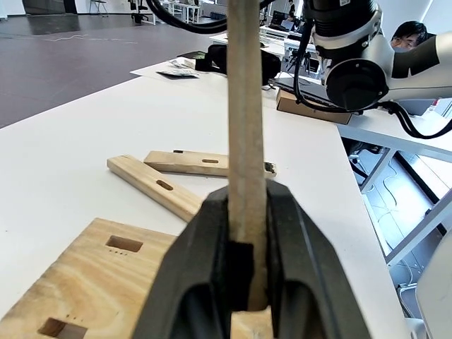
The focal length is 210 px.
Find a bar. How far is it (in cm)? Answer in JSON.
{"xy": [246, 134], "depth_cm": 7.2}
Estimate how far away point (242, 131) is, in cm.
7.2
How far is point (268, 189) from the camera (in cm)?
7.8
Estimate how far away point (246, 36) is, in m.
0.076
